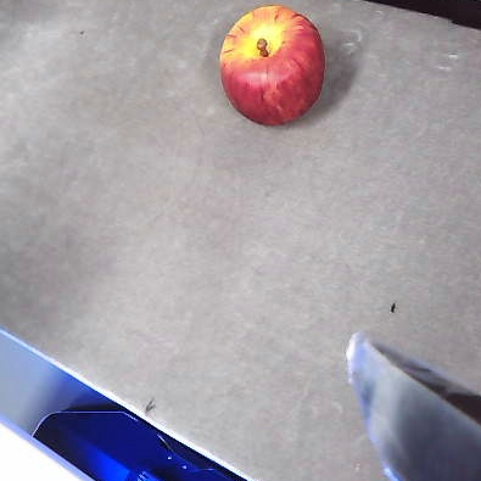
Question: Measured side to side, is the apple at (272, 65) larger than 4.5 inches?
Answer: No

